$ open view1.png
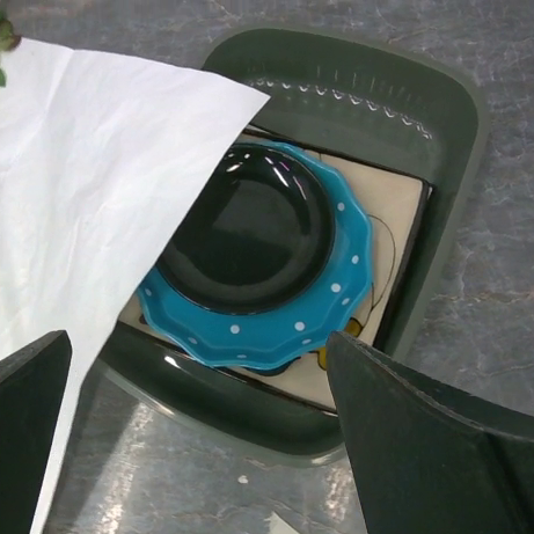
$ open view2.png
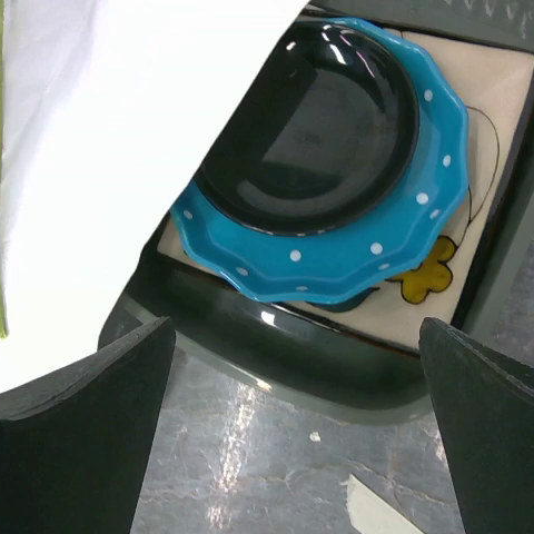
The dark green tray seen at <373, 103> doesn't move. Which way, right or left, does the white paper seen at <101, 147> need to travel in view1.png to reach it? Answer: right
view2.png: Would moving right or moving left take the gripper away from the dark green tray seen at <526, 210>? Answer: left
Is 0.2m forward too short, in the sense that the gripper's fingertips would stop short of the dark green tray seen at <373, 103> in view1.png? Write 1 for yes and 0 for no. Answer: 1
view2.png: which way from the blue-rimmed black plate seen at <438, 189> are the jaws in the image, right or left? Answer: left
